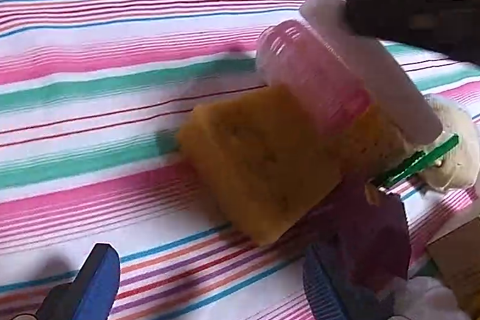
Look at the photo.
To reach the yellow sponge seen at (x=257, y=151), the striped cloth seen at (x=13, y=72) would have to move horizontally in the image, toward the right.
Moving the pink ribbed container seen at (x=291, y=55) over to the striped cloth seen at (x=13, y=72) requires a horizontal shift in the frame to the left.
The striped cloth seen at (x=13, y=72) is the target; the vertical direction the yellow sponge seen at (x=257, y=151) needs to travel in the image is up.
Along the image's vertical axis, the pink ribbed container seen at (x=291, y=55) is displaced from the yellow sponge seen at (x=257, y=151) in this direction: up.
